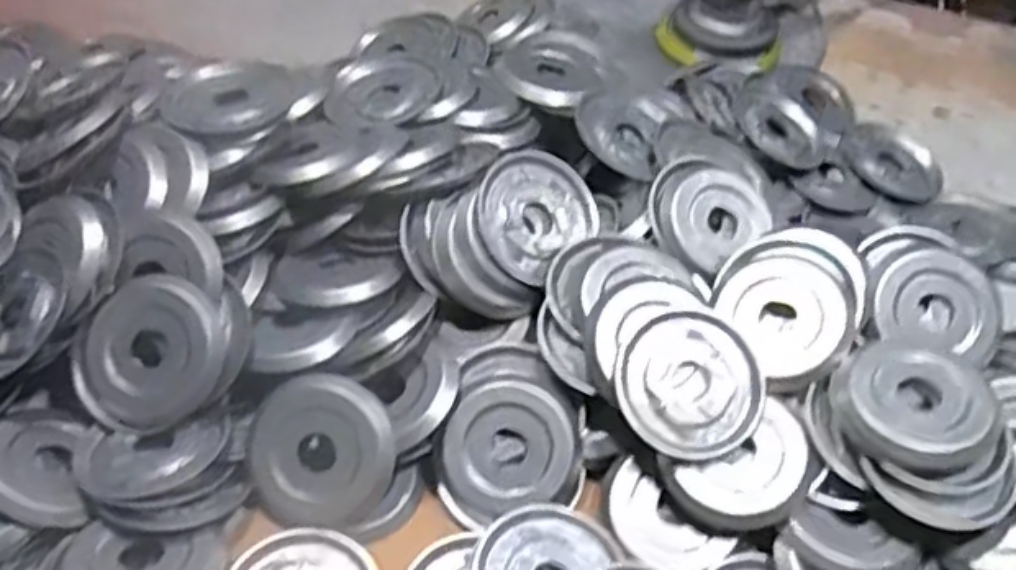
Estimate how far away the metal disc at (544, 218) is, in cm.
59.4
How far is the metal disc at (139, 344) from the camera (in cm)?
54.5
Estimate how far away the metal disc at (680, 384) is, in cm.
53.2
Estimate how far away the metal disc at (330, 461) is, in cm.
52.2
